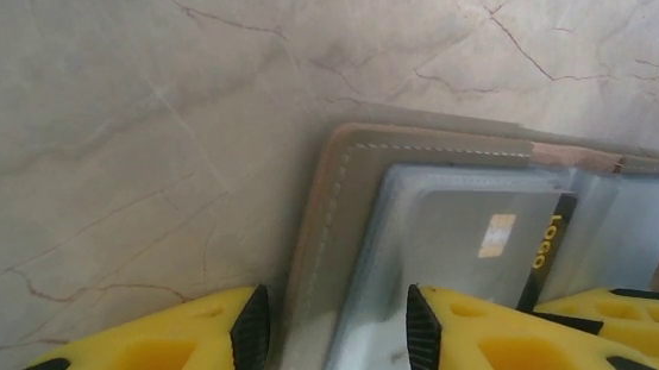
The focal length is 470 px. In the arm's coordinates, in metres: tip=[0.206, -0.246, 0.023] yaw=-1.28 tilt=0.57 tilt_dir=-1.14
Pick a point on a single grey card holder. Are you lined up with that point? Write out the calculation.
Single grey card holder: at (343, 192)
Going straight down, the gripper lands at: (332, 305)
Offset right in the image ~ 0.002 m
Offset up in the image ~ 0.025 m
Image right, in the arm's axes = (cos(yaw), sin(yaw)) = (cos(-1.28), sin(-1.28)) = (0.287, -0.958)
Image up, in the arm's axes = (-sin(yaw), cos(yaw)) = (0.958, 0.287)
Move = offset right * image right + offset up * image up = 0.002 * (0.287, -0.958) + 0.025 * (0.958, 0.287) = (0.025, 0.005) m
Goal = tip + move = (0.206, -0.246) + (0.025, 0.005) = (0.231, -0.241) m
Length of the move = sqrt(0.025**2 + 0.005**2) = 0.025 m
Lined up (within 0.02 m)? 0.025 >= 0.02, so no
